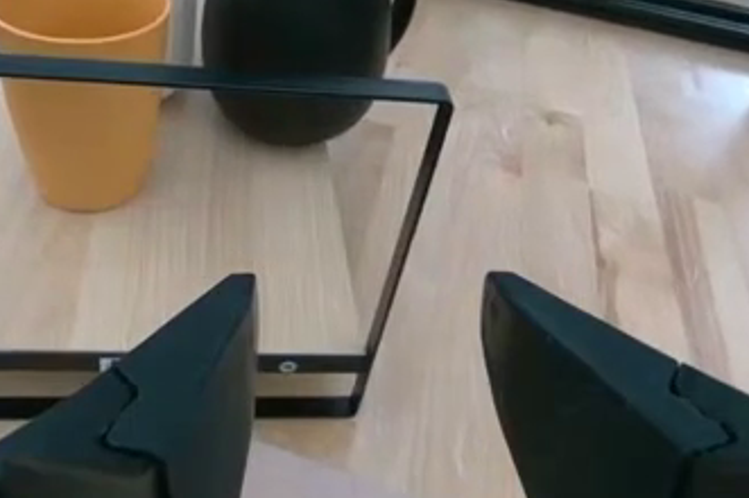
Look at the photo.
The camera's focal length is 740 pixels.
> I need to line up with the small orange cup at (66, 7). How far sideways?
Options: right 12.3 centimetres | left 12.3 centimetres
left 12.3 centimetres
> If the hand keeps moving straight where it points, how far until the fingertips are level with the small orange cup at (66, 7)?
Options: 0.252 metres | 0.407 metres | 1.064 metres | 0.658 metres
0.252 metres
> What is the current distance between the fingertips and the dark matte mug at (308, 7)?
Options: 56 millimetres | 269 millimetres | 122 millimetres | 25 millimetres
269 millimetres
